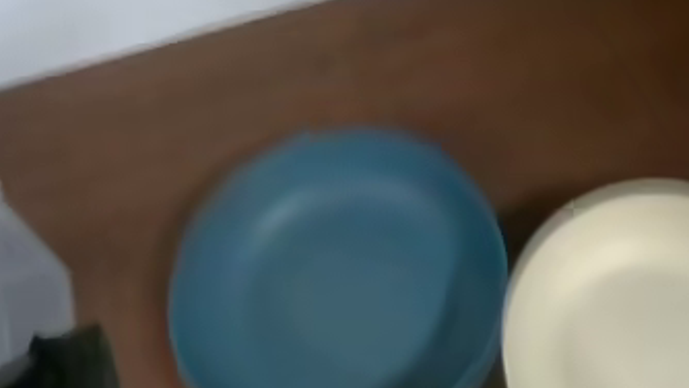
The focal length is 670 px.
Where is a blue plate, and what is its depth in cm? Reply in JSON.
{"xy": [333, 285], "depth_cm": 44.6}
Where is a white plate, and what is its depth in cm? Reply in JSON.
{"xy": [669, 335], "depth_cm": 42.1}
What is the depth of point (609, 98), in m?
0.528
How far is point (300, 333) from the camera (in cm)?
42.9
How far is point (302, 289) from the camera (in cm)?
44.5
